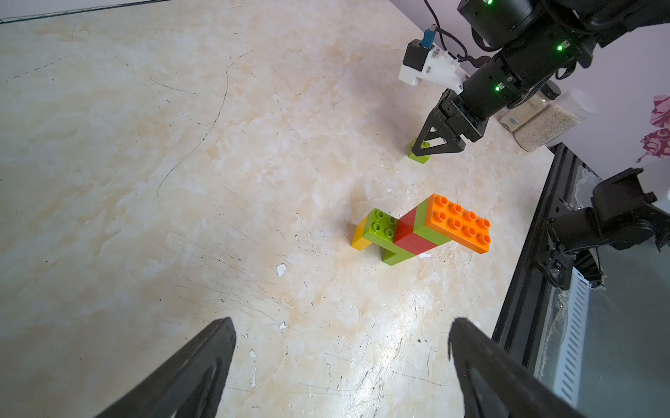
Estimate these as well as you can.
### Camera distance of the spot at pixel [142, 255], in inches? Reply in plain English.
It's about 9.3 in away.

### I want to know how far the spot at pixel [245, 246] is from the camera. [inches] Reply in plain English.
10.6 in from the camera.

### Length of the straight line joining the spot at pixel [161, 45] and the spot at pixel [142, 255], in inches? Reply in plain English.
It comes to 11.7 in.

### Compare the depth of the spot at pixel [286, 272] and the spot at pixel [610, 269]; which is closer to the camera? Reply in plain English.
The nearer one is the spot at pixel [286, 272].

